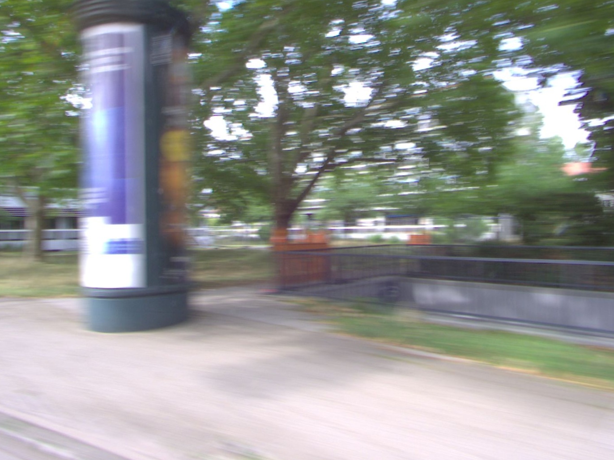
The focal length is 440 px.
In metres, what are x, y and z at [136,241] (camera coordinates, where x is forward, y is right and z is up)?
(5.95, -2.29, -0.15)

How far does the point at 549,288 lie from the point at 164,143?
894cm

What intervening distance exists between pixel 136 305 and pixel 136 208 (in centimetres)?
123

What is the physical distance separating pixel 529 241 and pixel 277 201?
34.3 ft

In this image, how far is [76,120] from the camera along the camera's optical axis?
9.12 meters

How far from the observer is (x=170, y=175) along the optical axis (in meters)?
6.20

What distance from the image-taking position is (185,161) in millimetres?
6505

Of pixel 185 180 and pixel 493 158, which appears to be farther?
pixel 493 158

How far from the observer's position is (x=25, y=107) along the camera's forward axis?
7.24 meters

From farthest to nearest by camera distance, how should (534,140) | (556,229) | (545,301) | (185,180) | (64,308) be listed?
(534,140), (556,229), (545,301), (64,308), (185,180)

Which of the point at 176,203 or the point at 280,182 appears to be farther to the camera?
the point at 280,182

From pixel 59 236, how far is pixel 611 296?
44053 millimetres

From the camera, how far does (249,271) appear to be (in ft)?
50.8

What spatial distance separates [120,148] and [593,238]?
1040 cm

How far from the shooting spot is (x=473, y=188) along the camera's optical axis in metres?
25.3

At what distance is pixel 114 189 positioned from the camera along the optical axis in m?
5.95

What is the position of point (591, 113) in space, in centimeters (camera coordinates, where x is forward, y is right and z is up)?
(909, 601, 236)

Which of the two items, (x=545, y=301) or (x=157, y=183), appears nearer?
(x=157, y=183)

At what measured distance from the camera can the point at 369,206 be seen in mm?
39877

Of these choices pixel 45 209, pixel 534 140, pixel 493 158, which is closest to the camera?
pixel 45 209

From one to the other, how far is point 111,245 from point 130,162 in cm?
109

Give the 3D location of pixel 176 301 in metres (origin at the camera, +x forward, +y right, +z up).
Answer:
(6.18, -1.82, -0.96)

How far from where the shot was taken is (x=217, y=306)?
7.92 m
